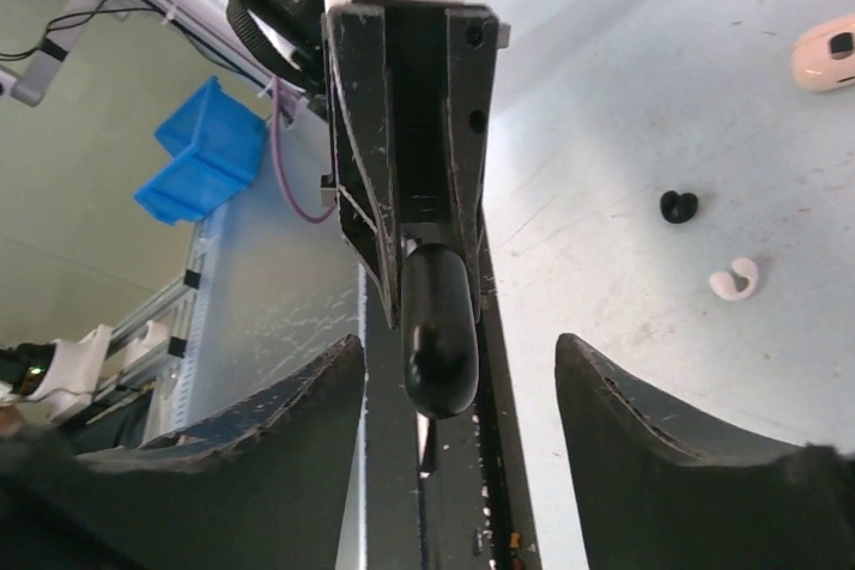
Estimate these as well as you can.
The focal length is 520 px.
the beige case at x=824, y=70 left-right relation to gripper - Right
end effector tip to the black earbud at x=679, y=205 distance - 25.9 centimetres
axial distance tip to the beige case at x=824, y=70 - 21.9 centimetres
